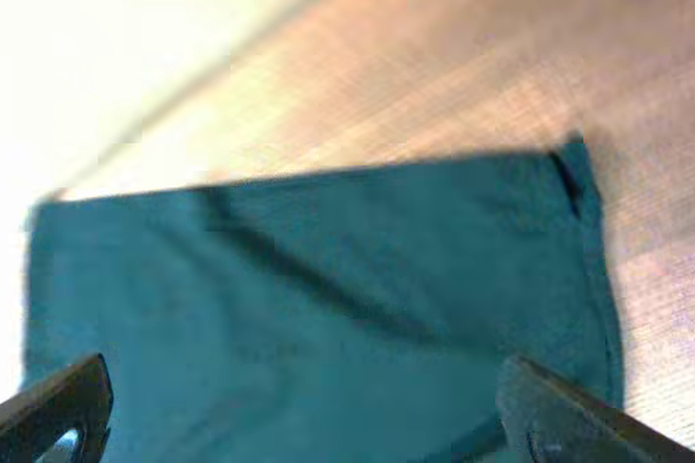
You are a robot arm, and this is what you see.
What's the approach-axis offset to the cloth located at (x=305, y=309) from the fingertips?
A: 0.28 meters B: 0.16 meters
B
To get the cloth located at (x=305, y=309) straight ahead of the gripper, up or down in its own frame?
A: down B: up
A
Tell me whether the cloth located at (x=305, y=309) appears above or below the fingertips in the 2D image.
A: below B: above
B
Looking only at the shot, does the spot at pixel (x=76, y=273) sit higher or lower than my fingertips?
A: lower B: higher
B
